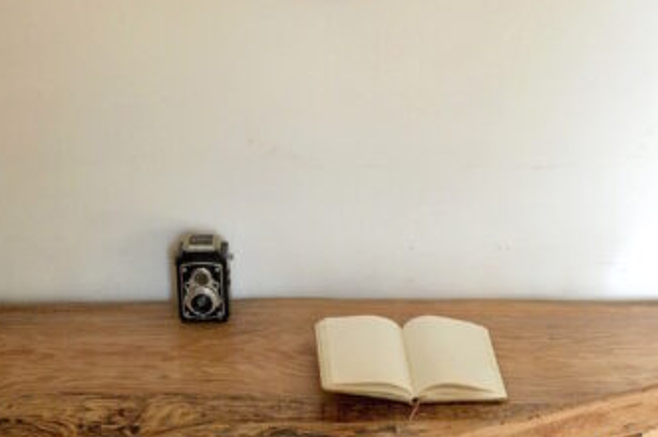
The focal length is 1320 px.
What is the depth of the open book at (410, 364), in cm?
190.2
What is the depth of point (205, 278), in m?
2.06
